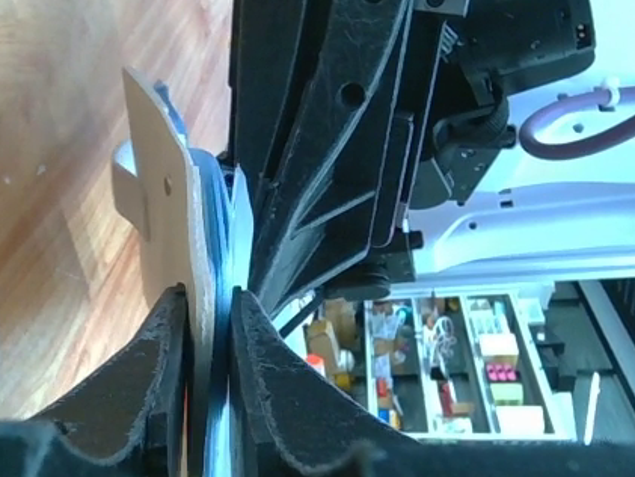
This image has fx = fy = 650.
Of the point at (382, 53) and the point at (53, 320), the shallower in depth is the point at (382, 53).
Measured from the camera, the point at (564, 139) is 35.7 cm away.
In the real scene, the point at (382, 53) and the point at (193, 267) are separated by 10.7 cm, point to point.
